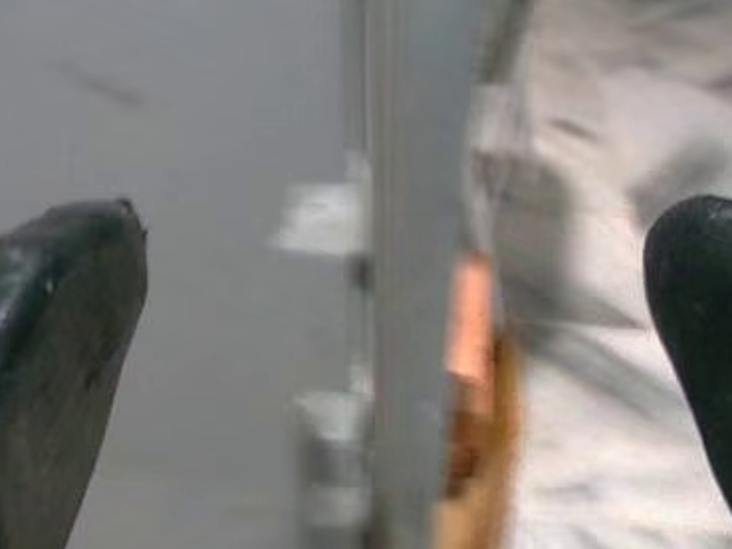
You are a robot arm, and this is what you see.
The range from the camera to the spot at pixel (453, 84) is 10.4 in.
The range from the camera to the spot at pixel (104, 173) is 11.8 in.
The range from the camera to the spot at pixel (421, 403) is 15.2 in.
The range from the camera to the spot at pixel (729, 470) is 3.4 in.
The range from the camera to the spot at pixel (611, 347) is 46.2 in.
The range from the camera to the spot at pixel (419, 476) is 17.0 in.
